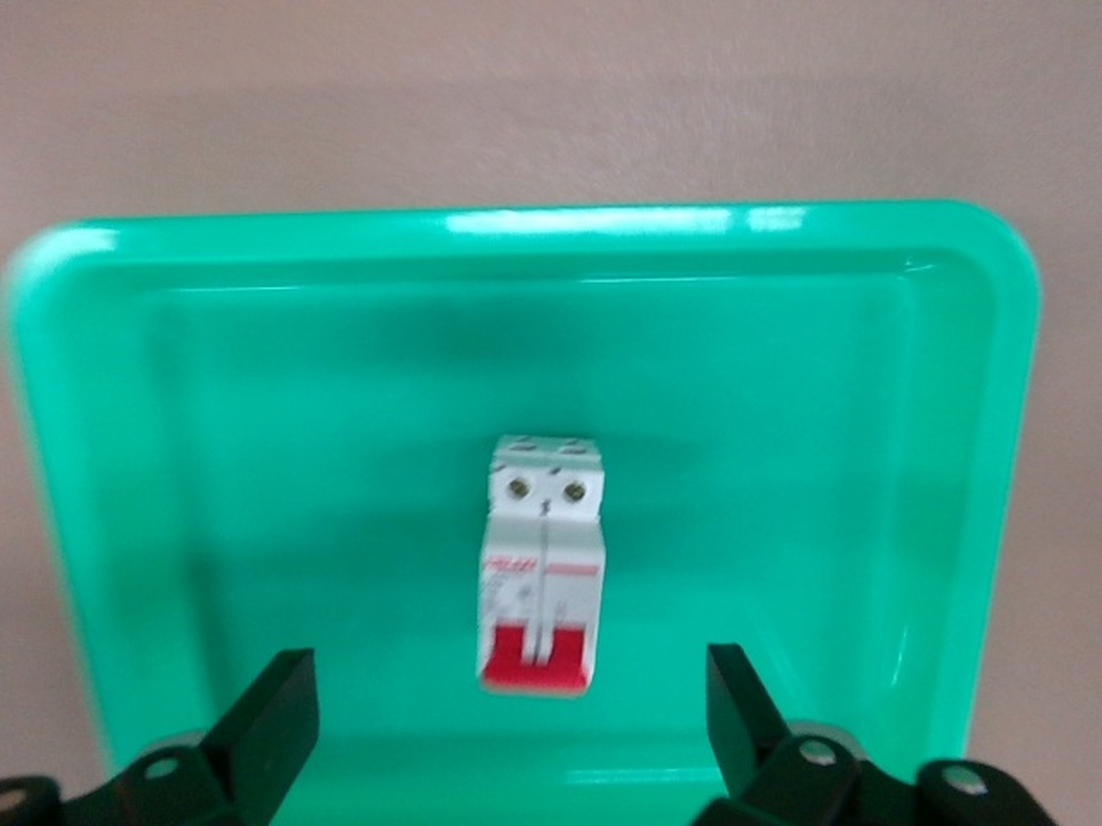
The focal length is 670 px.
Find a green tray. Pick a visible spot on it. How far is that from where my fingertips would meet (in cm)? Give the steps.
Where the fingertips would meet: pixel (511, 658), depth: about 16.4 cm
Green tray: pixel (272, 400), depth: about 24.6 cm
Ahead = object depth - fingertip depth = 24.6 - 16.4 = 8.2 cm
Right of the fingertips: about -9.4 cm
Down from the fingertips: about -6.6 cm
Straight-line distance = sqrt(ahead^2 + right^2 + down^2) = sqrt(8.2^2 + (-9.4)^2 + (-6.6)^2) = 14.1 cm
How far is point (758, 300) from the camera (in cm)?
23.7
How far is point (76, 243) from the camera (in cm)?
20.3
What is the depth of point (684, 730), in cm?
28.6
